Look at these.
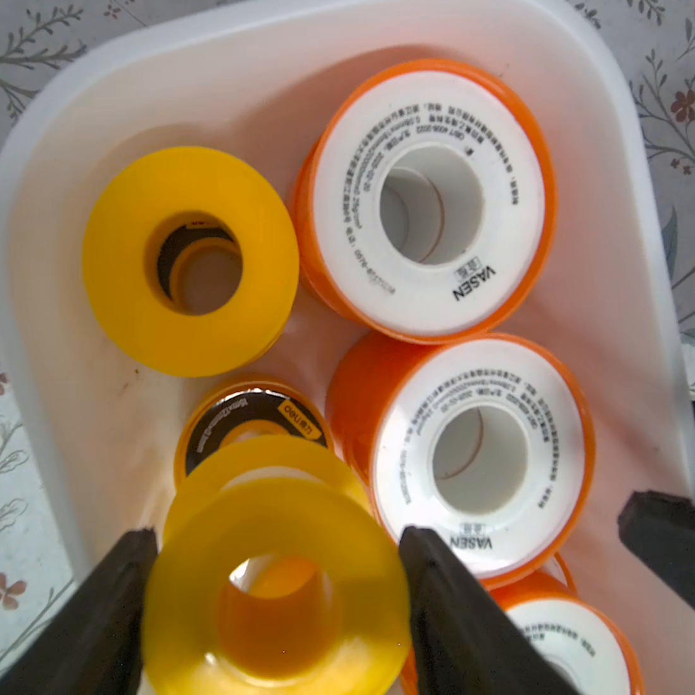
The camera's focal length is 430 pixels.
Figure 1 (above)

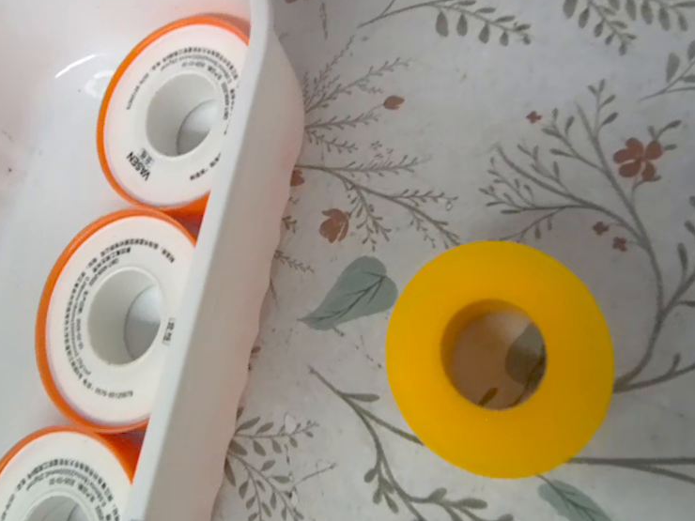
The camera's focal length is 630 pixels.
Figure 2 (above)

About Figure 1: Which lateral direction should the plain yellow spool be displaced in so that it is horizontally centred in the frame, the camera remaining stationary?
right

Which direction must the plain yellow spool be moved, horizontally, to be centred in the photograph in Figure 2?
left

